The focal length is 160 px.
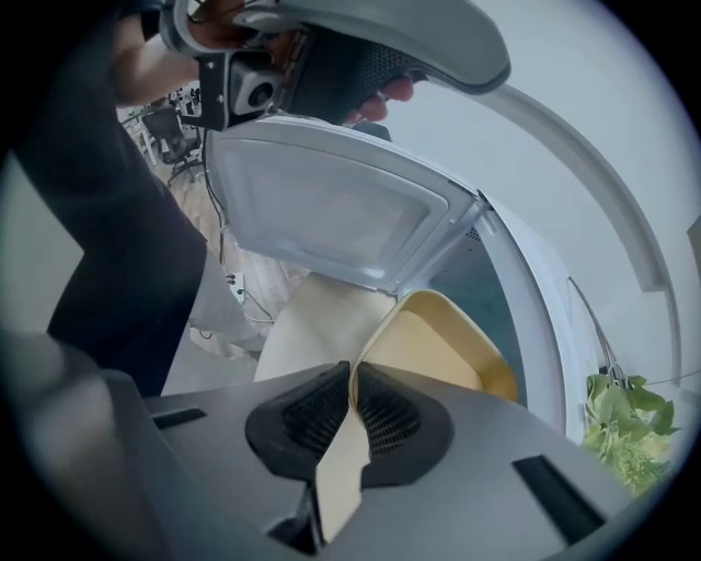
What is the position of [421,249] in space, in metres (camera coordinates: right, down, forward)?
(0.102, -0.046, 0.235)

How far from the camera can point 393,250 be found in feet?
0.843

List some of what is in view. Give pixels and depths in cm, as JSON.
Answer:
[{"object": "open door", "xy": [329, 203], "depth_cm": 20.6}]

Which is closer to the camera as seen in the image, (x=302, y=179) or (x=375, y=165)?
(x=375, y=165)

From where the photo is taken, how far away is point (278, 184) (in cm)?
18.9

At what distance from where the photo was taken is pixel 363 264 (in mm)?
306

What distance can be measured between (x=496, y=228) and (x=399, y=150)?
0.128m

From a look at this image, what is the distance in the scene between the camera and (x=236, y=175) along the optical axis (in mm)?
178

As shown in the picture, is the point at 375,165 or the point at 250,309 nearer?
the point at 375,165

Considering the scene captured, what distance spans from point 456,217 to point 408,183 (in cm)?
7.5

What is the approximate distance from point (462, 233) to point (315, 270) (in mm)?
266

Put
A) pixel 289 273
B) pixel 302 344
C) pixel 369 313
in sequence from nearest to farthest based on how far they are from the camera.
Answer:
pixel 302 344 → pixel 369 313 → pixel 289 273

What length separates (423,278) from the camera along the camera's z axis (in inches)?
11.67

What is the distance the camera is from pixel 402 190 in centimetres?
16.7

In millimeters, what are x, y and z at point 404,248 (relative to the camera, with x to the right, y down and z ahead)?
(79, -49, 243)

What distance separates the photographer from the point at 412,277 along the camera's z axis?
297mm

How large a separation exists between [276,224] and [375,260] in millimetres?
180

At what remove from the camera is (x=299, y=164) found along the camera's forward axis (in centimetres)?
16.3
